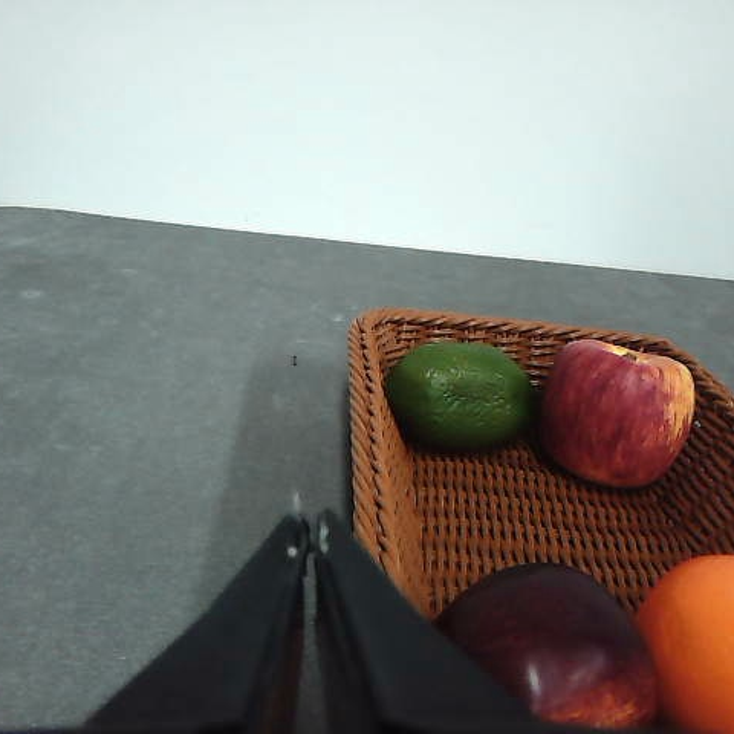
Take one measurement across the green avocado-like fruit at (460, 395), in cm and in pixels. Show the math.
Real size ≈ 5.8 cm
Opposite edges: (460, 341), (460, 451)
Size in pixels = 451 − 341 = 110 px
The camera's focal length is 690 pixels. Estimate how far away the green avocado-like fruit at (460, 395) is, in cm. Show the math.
Distance from the camera = focal length × real size / size in pixels = 690 × 5.8 / 110 = 36.4 cm
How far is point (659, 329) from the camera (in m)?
0.597
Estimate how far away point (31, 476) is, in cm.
34.2
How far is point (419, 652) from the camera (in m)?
0.081
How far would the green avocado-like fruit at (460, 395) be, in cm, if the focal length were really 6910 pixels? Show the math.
Distance from the camera = focal length × real size / size in pixels = 6910 × 5.8 / 110 = 364.3 cm
